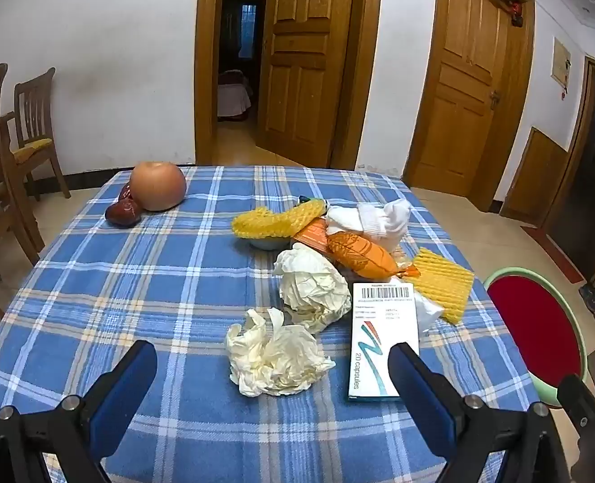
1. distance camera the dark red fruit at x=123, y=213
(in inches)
11.3 in
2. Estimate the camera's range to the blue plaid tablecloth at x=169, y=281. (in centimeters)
23.9 cm
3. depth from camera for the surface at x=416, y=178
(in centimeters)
200.9 cm
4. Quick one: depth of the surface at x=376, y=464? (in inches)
5.1 in
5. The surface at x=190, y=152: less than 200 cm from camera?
Yes
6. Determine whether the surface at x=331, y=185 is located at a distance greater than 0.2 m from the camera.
Yes
